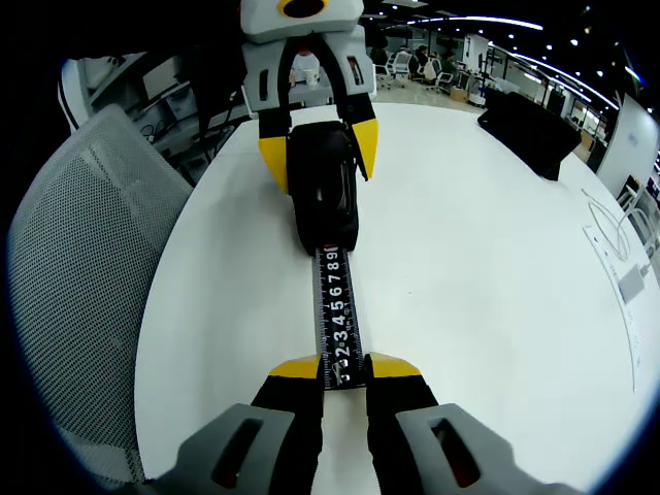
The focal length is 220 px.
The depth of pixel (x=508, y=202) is 7.9 in.
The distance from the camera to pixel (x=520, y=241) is 6.5 in.
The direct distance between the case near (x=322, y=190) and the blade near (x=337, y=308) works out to 3.0 in.
